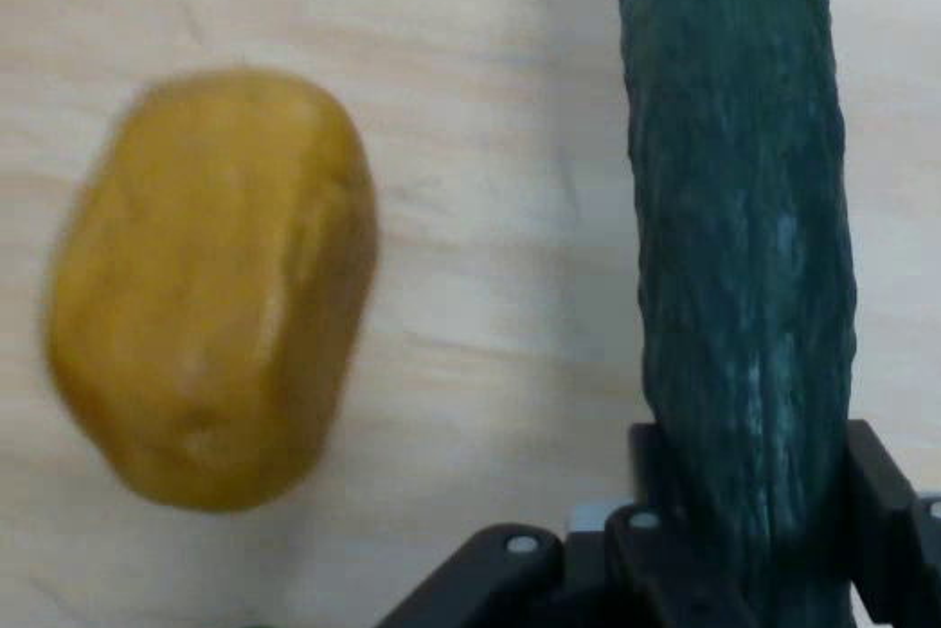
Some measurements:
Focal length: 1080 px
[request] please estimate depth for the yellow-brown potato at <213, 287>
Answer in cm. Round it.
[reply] 20 centimeters
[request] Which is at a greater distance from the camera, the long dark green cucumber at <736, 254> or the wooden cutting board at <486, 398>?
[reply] The wooden cutting board
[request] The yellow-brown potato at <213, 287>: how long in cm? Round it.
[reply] 8 centimeters
